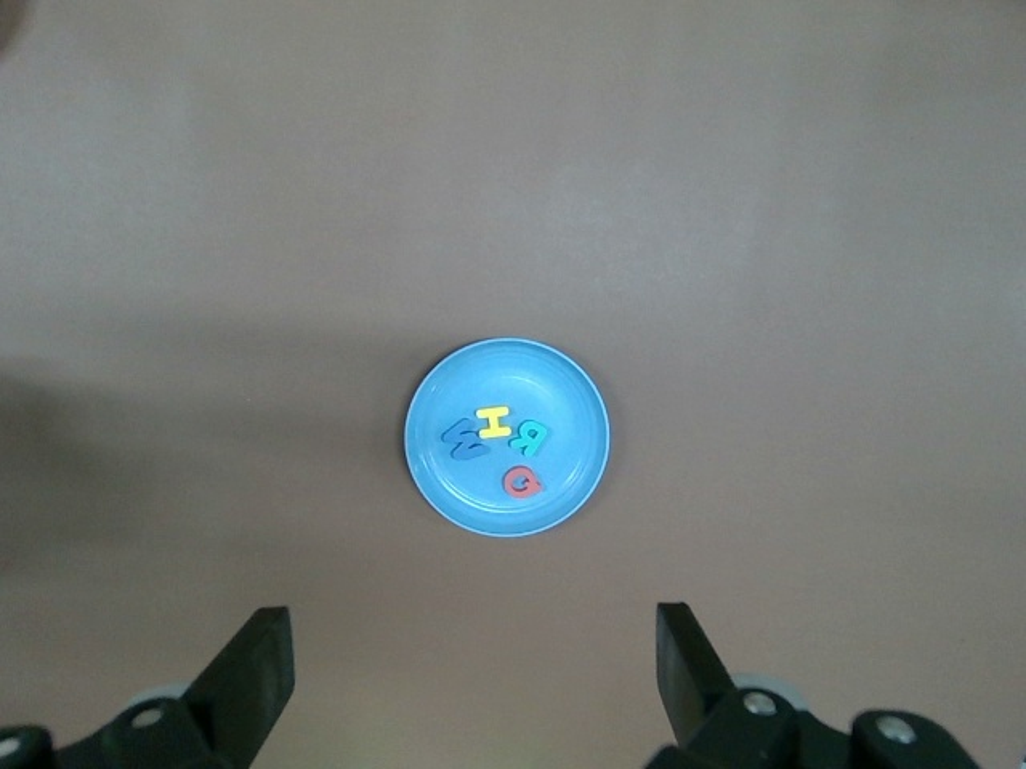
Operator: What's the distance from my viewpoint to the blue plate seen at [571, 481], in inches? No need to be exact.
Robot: 24 inches
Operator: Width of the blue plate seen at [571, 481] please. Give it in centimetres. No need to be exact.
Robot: 20 centimetres
